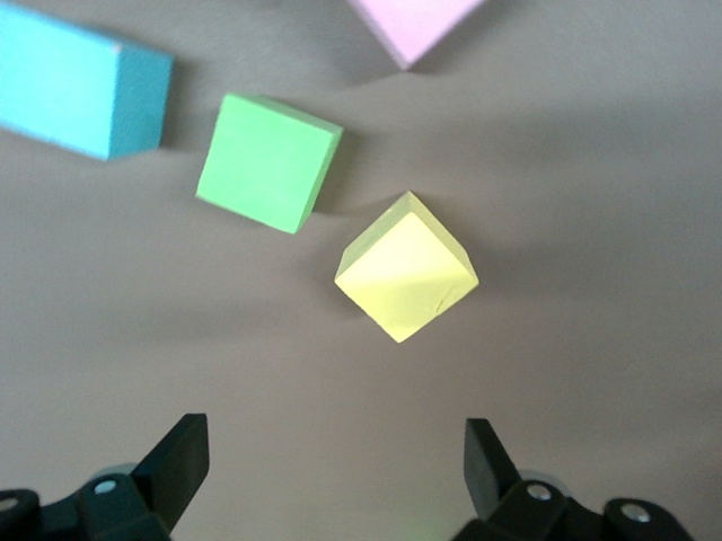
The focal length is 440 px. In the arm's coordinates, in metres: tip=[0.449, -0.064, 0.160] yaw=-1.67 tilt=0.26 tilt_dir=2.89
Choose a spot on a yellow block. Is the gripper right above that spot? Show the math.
Yellow block: pixel (406, 283)
Where the gripper would land: (359, 281)
Gap right in the image ≈ 0.032 m
Gap up in the image ≈ 0.020 m
Image right, in the arm's axes = (cos(yaw), sin(yaw)) = (cos(-1.67), sin(-1.67)) = (-0.099, -0.995)
Image up, in the arm's axes = (-sin(yaw), cos(yaw)) = (0.995, -0.099)
Move = gap right · image right + gap up · image up = 0.032 · (-0.099, -0.995) + 0.020 · (0.995, -0.099) = (0.017, -0.034) m
Goal = tip + move = (0.449, -0.064) + (0.017, -0.034) = (0.466, -0.098) m
Distance to move = √(0.017² + (-0.034)²) = 0.038 m
Lined up (within 0.02 m)? 0.038 ≥ 0.02, so no
